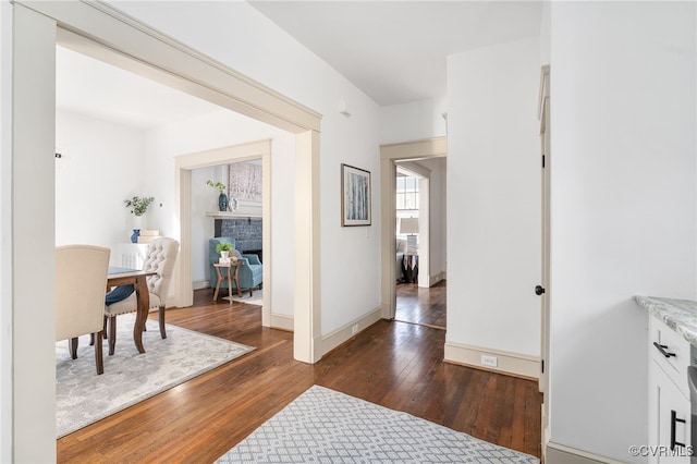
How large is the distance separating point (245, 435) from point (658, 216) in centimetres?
238

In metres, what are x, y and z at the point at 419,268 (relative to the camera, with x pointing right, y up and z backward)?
(1.48, -0.76, -6.69)

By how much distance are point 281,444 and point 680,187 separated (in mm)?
2295

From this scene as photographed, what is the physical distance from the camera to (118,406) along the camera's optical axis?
2197 mm

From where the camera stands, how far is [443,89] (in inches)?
150

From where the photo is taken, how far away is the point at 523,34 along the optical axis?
2.68m

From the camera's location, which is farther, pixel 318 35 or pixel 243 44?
pixel 318 35

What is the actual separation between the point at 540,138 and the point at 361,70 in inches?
74.4

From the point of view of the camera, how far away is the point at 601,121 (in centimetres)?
145

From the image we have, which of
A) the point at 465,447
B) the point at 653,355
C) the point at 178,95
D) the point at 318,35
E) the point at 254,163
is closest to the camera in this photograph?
the point at 653,355

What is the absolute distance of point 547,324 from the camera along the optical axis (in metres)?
1.85

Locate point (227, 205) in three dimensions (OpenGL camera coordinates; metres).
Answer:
(-2.34, 0.51, -6.21)

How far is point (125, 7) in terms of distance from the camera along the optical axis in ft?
5.26

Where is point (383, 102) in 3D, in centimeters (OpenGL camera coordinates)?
(46, 169, -424)

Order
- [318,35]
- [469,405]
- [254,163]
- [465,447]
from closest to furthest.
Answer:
[465,447] < [469,405] < [318,35] < [254,163]

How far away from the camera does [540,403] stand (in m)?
2.27

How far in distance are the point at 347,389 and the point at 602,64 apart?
2503 millimetres

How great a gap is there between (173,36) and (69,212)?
419cm

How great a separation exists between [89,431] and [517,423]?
104 inches

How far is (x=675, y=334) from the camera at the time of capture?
1.03 metres

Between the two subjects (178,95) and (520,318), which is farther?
(178,95)

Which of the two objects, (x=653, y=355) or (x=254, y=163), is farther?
(x=254, y=163)

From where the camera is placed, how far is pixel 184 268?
16.2 feet
